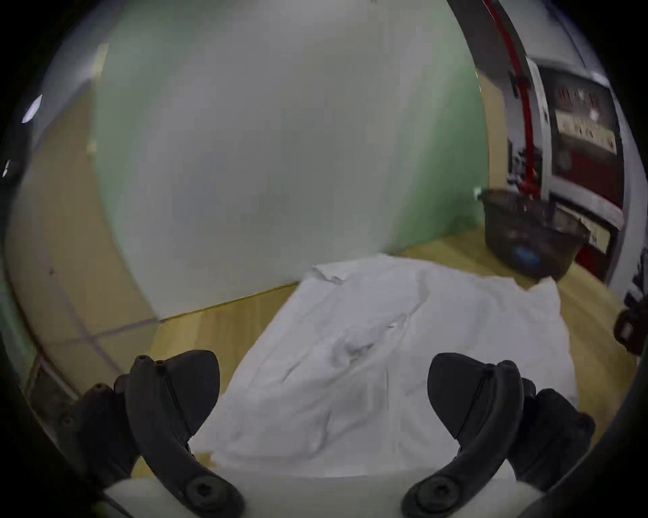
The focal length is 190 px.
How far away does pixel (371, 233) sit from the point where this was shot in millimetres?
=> 442 mm
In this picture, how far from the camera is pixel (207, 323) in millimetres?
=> 338 mm
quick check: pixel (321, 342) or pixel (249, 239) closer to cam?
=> pixel (321, 342)
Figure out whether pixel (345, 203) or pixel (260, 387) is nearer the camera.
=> pixel (260, 387)
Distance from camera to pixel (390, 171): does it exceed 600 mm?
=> no
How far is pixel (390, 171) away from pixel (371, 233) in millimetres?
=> 150 mm
